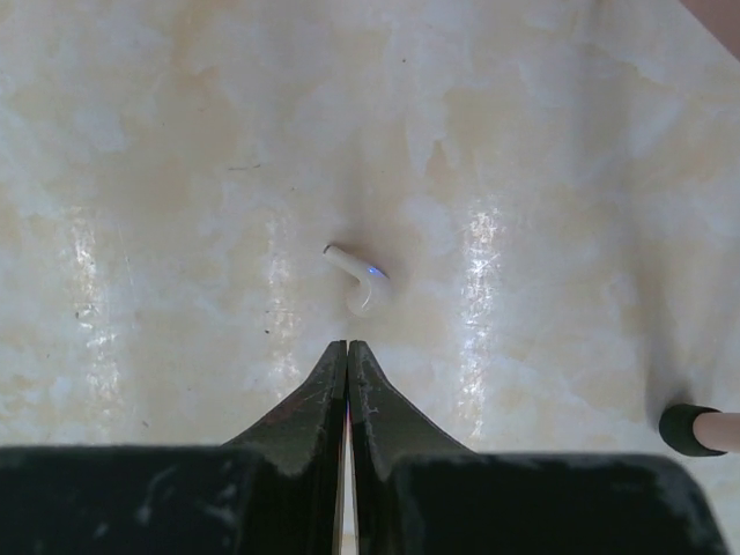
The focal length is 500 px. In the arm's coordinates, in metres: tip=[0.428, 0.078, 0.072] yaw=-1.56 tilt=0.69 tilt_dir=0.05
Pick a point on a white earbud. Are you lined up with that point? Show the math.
White earbud: pixel (370, 295)
Going straight down, the gripper lands at: (355, 308)
Gap right in the image ≈ 0.006 m
Gap up in the image ≈ 0.006 m
Image right, in the arm's axes = (cos(yaw), sin(yaw)) = (cos(-1.56), sin(-1.56)) = (0.011, -1.000)
Image up, in the arm's axes = (-sin(yaw), cos(yaw)) = (1.000, 0.011)
Move = gap right · image right + gap up · image up = 0.006 · (0.011, -1.000) + 0.006 · (1.000, 0.011) = (0.006, -0.006) m
Target = tip + move = (0.428, 0.078) + (0.006, -0.006) = (0.434, 0.072) m
Distance to move = √(0.006² + (-0.006)²) = 0.008 m
Lined up (within 0.02 m)? 0.008 < 0.02, so yes
